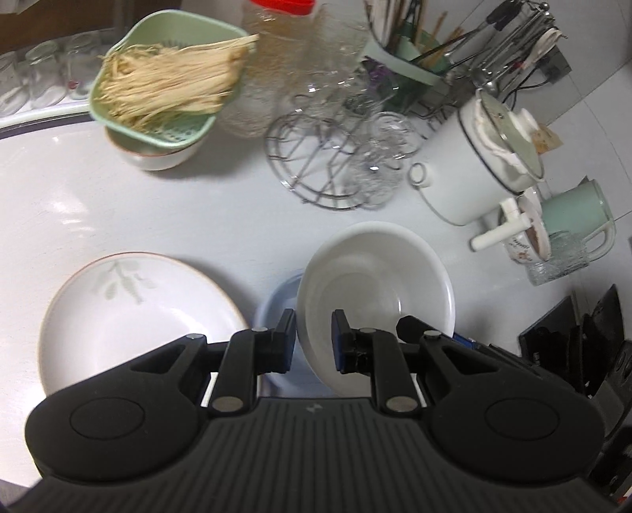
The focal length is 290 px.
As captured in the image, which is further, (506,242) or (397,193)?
(506,242)

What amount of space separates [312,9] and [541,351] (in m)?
0.739

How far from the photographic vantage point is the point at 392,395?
6.4 cm

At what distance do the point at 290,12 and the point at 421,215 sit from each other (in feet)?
1.153

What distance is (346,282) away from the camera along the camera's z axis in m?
0.204

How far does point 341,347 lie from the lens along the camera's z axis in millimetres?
107

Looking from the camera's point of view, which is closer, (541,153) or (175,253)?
(175,253)

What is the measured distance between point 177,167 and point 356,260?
0.757 ft

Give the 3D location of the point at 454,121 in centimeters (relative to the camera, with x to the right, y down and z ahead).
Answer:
(20.7, -18.9, 37.8)

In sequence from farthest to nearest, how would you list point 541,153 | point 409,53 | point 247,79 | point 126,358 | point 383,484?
point 541,153
point 409,53
point 247,79
point 126,358
point 383,484

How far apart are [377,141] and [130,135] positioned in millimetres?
238

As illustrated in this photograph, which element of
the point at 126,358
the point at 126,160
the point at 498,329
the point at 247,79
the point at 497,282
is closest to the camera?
the point at 126,358

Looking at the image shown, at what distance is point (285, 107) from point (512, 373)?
0.353 metres

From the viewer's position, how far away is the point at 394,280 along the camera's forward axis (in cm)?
21.3

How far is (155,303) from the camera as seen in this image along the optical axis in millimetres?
229

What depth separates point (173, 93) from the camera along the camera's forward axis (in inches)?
7.84

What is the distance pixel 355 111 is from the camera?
0.348 m

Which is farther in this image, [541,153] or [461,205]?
[541,153]

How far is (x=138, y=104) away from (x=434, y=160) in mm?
402

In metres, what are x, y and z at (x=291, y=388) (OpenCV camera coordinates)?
(-0.024, 0.134, 0.262)

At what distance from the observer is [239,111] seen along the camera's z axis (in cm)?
31.5

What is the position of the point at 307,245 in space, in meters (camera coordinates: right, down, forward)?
(-0.010, -0.004, 0.336)

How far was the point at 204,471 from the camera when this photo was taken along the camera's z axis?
3.8cm
